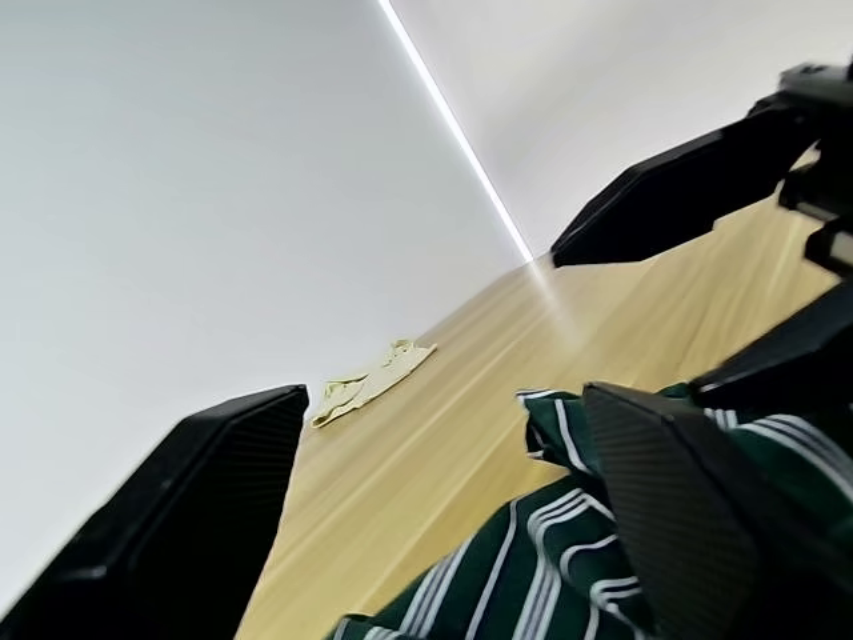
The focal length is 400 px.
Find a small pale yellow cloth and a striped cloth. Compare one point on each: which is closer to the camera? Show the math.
Small pale yellow cloth: at (351, 392), depth ≈ 69.2 cm
Striped cloth: at (543, 572), depth ≈ 15.9 cm
Depths: 15.9 < 69.2
Closer to the camera: striped cloth
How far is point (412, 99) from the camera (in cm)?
91.1
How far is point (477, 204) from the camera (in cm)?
97.9
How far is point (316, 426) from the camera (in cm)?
66.0
